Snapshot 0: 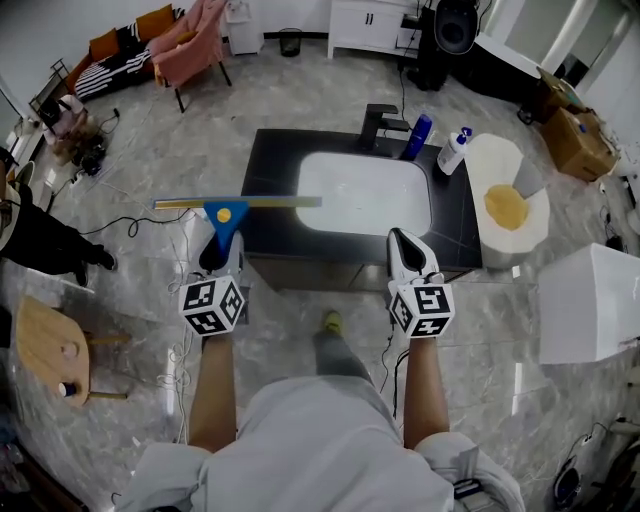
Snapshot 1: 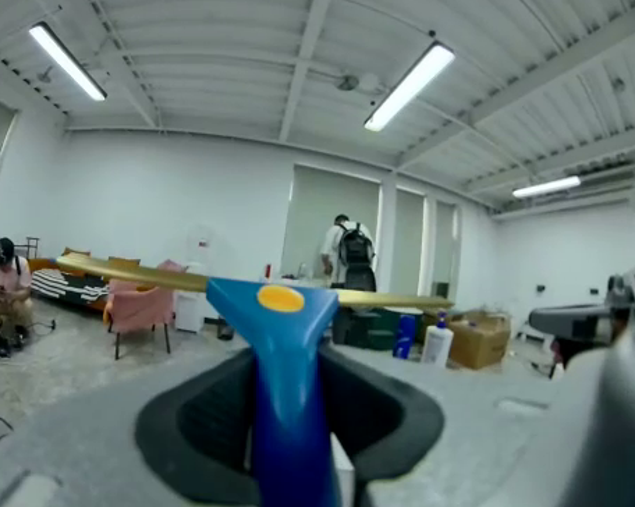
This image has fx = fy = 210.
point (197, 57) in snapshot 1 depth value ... 133 cm
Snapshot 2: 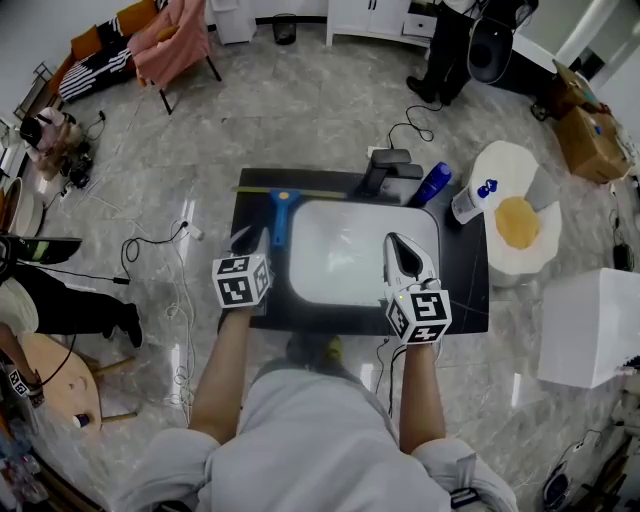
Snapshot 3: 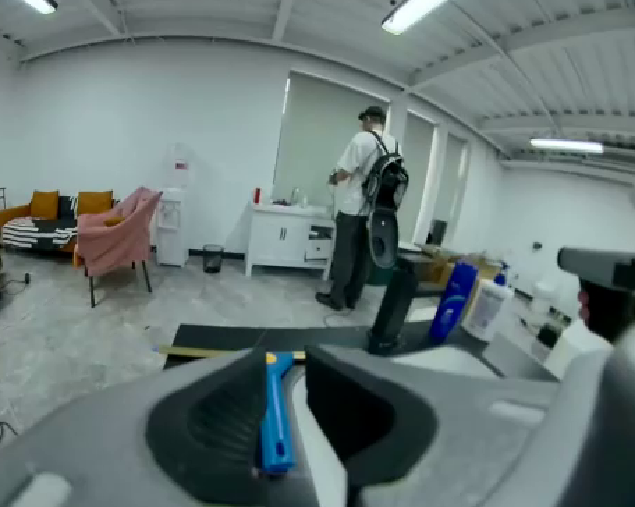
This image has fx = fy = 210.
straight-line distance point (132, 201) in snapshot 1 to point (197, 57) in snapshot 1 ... 208 cm
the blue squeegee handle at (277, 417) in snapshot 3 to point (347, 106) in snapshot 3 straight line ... 323 cm
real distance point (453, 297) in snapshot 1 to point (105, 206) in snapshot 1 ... 620 cm
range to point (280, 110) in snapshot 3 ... 221 cm
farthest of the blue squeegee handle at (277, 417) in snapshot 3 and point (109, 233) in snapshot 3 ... point (109, 233) in snapshot 3
